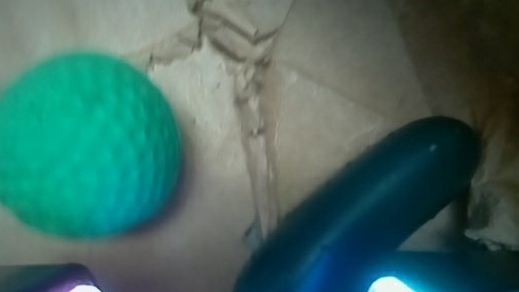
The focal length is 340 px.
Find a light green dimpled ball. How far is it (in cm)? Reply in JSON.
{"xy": [81, 144], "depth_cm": 5.9}
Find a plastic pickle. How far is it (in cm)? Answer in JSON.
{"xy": [352, 235], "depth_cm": 7.1}
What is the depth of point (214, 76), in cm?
9.3
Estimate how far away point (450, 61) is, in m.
0.091
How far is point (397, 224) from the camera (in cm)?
7.3
